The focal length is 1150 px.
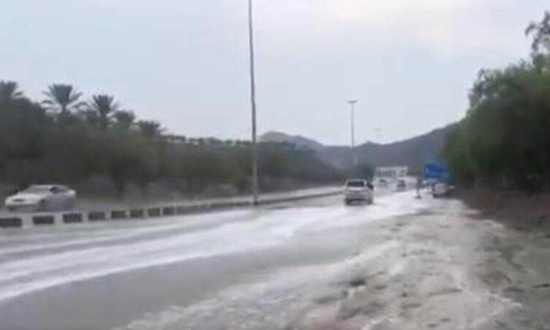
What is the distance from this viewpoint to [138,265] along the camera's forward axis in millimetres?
23032

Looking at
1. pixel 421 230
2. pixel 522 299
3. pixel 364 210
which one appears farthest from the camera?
pixel 364 210

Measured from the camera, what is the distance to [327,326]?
44.0 feet

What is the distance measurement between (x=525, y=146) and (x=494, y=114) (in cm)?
230

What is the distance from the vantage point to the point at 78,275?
20.8m

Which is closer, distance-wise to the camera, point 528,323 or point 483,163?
point 528,323

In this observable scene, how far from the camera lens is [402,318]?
14.2 meters

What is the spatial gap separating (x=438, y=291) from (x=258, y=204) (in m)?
53.2

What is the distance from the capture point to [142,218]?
51157 mm

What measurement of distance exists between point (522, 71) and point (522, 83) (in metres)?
3.69

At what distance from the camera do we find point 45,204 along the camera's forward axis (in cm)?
5706

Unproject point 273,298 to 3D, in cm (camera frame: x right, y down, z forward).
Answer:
(-3, 196, 1681)

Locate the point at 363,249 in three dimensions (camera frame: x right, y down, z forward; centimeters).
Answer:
(218, 207, 2819)

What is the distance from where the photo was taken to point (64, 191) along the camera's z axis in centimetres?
6072

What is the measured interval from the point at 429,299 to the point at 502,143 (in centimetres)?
4501

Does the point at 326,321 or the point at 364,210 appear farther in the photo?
the point at 364,210

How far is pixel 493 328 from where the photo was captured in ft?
43.7

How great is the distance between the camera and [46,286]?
18.8 m

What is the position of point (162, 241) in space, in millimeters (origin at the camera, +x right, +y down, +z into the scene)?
(-3138, 2132, 32126)

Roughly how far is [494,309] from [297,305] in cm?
266

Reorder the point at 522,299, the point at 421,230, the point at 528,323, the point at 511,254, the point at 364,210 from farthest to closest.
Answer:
the point at 364,210, the point at 421,230, the point at 511,254, the point at 522,299, the point at 528,323

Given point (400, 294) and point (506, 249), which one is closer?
point (400, 294)

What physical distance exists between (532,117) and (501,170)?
12875 millimetres
